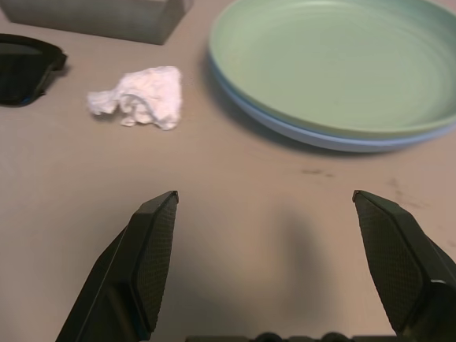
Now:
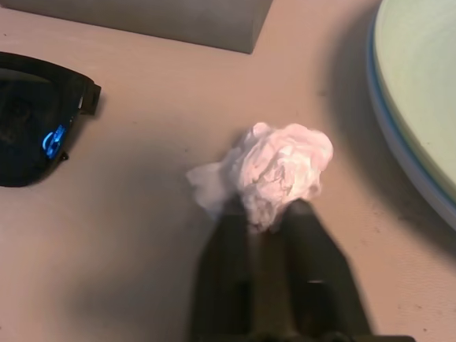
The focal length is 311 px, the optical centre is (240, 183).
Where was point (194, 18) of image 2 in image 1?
[127, 24]
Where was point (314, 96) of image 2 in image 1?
[195, 65]
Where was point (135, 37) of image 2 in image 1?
[94, 37]
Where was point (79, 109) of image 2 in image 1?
[54, 65]
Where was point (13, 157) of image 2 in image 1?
[13, 90]
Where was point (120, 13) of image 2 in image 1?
[84, 22]
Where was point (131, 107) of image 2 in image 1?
[87, 71]
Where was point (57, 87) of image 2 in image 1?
[41, 54]
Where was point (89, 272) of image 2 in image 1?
[51, 143]
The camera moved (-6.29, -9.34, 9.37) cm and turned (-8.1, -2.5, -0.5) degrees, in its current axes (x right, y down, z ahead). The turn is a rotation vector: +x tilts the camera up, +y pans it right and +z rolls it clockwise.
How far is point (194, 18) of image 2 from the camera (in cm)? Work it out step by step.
In image 1: (127, 24)
Lens distortion: small
Without the rotation = (127, 24) rotated by (8.1, 2.5, 0.5) degrees = (135, -34)
Parallax in x = 135 − 194 = -59 px
Pixels from centre = 135 − 240 = -105 px
Depth = (focal length × move right − pixels from centre × move ahead) ÷ parallax = (311 × (-6.29) − (-105) × 9.37) ÷ (-59) = (-1956.19 − (-983.85)) ÷ (-59) = -972.34 ÷ (-59) = 16.5 cm
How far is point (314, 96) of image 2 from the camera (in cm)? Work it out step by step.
In image 1: (195, 65)
Lens distortion: small
Without the rotation = (195, 65) rotated by (8.1, 2.5, 0.5) degrees = (208, 12)
Parallax in x = 208 − 314 = -106 px
Pixels from centre = 208 − 240 = -32 px
Depth = (focal length × move right − pixels from centre × move ahead) ÷ parallax = (311 × (-6.29) − (-32) × 9.37) ÷ (-106) = (-1956.19 − (-299.84)) ÷ (-106) = -1656.35 ÷ (-106) = 15.6 cm
